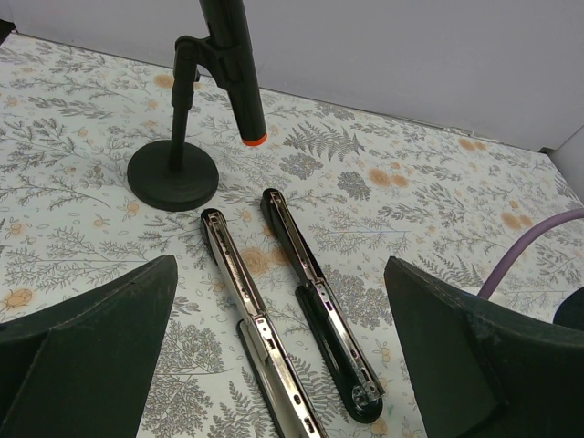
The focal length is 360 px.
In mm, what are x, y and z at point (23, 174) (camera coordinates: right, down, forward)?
(-304, -55, 410)

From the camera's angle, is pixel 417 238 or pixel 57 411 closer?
pixel 57 411

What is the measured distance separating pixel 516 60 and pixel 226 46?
0.630 m

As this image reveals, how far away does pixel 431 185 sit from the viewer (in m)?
0.632

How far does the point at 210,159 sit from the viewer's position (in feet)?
1.605

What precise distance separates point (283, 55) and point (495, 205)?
475 millimetres

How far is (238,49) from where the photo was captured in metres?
0.331

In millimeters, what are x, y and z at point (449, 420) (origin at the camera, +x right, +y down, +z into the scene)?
(43, 52, 93)

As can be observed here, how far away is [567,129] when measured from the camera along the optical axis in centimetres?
82.7

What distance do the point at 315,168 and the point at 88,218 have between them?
32.6cm

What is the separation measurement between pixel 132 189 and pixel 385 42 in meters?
0.500

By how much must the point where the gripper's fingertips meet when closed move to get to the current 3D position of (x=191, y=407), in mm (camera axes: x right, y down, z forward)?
(-83, 150, 172)

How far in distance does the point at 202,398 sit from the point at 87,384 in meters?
0.278

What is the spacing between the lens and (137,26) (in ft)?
1.881

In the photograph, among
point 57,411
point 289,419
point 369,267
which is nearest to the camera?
point 57,411

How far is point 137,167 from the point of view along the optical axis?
1.453ft

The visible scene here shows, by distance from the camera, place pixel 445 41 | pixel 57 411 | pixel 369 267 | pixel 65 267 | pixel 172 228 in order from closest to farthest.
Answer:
pixel 57 411 < pixel 65 267 < pixel 172 228 < pixel 369 267 < pixel 445 41

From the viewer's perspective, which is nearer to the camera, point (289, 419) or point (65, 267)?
point (289, 419)

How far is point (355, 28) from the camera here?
1.997 ft

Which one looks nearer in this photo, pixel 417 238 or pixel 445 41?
pixel 417 238

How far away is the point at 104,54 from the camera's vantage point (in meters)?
0.591

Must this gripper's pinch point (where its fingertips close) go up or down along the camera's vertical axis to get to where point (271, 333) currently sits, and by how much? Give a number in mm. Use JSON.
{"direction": "down", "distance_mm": 93}

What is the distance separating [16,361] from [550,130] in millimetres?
1044

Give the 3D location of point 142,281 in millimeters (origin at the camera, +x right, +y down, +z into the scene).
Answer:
(-46, 19, 115)

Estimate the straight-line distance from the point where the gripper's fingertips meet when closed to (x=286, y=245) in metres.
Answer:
0.289

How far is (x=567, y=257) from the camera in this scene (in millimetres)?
624

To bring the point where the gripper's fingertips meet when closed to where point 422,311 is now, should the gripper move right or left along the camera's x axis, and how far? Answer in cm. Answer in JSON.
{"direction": "right", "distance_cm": 4.4}
